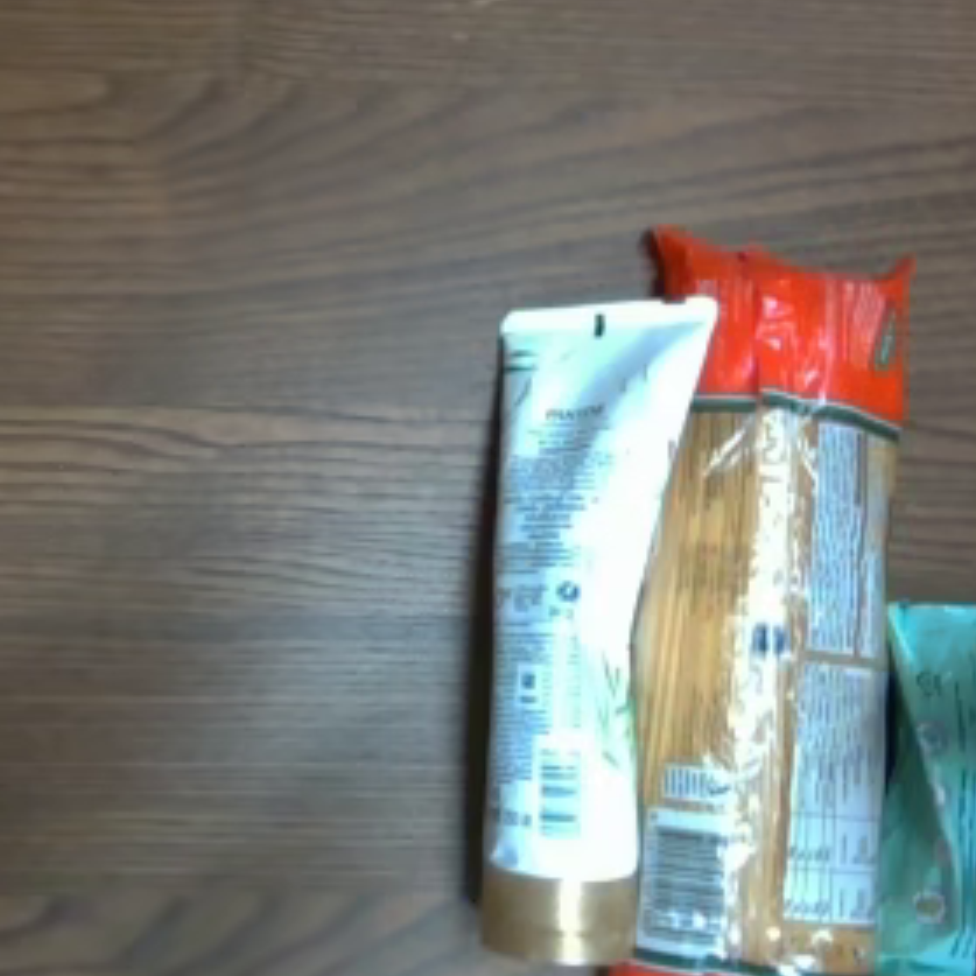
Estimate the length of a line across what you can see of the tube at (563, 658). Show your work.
Real size ≈ 20.8 cm
Edge pixels: (524, 955), (610, 307)
Apparent size = √((610 − 524)² + (955 − 307)²) = 654 px
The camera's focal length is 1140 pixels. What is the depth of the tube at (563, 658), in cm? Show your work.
Depth = focal length × real size ÷ apparent size = 1140 × 20.8 ÷ 654 = 36.3 cm
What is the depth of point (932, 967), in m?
0.37
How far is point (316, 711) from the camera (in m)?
0.38
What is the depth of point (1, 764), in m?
0.37
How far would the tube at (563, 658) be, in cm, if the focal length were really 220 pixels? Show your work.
Depth = focal length × real size ÷ apparent size = 220 × 20.8 ÷ 654 = 7.0 cm
